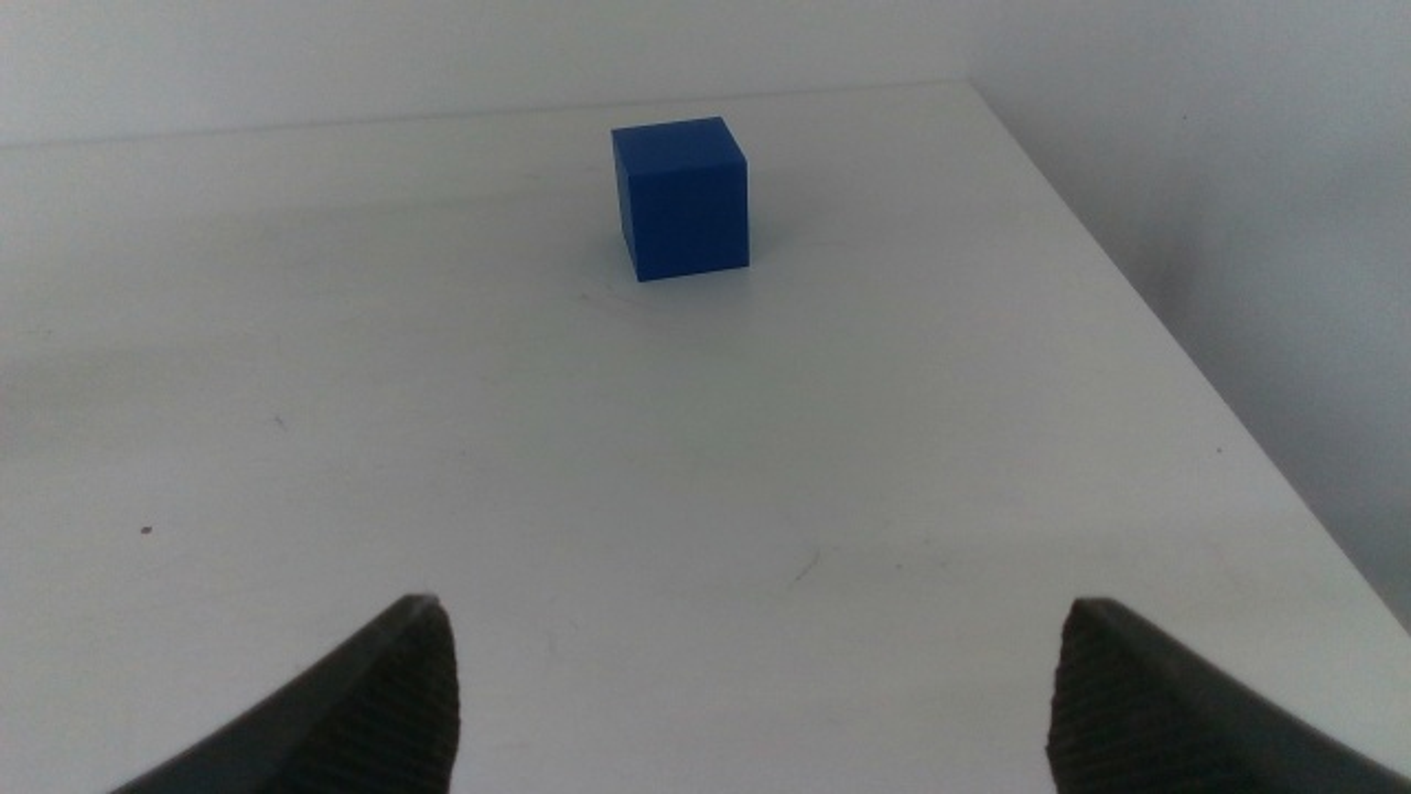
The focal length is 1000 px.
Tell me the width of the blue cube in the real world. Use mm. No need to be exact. about 54 millimeters
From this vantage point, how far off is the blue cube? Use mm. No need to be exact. about 425 millimeters
